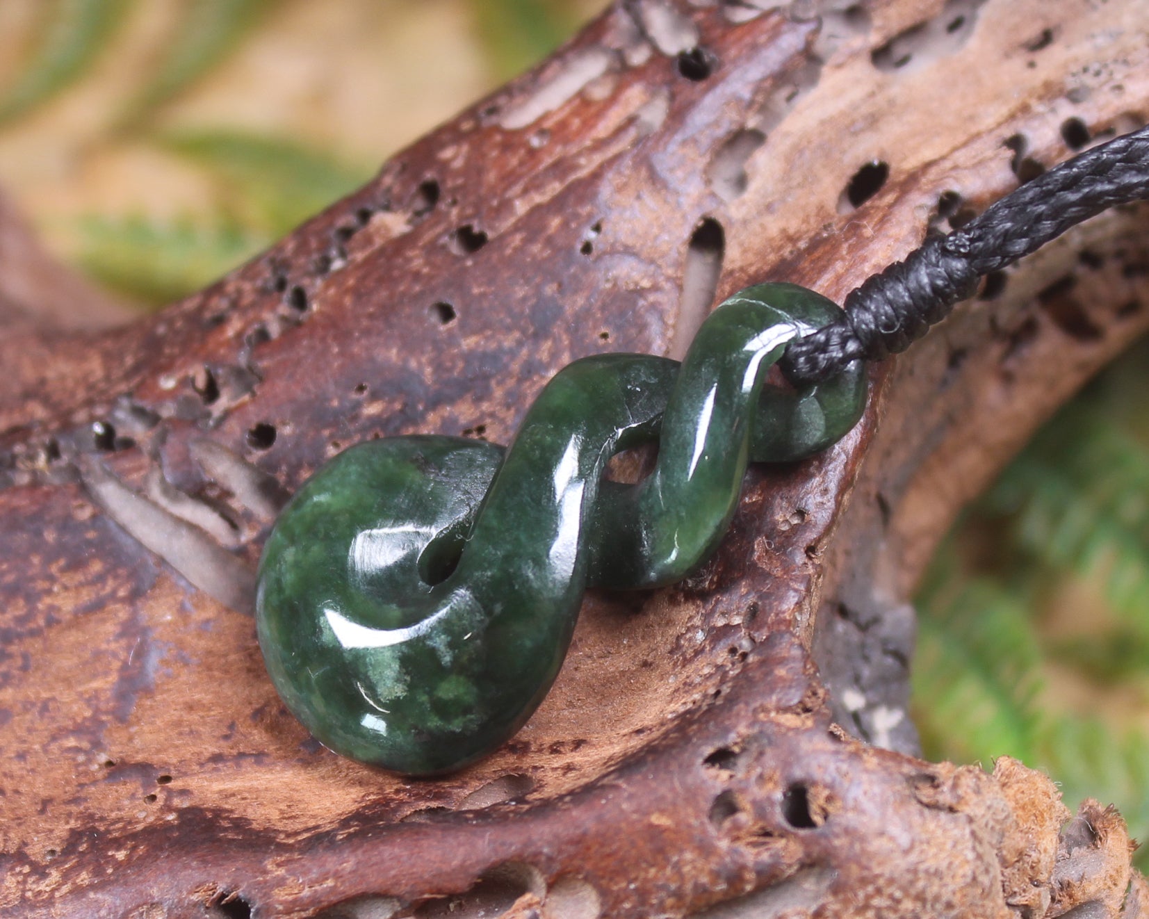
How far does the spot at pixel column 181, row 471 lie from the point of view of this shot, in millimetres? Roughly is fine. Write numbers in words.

One hundred ten millimetres

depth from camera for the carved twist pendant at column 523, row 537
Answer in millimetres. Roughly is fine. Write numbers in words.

Ninety-five millimetres

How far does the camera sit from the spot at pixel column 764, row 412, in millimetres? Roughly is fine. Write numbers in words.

Ninety-nine millimetres

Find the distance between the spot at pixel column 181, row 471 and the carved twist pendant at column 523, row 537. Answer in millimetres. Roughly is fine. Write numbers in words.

Twenty-eight millimetres

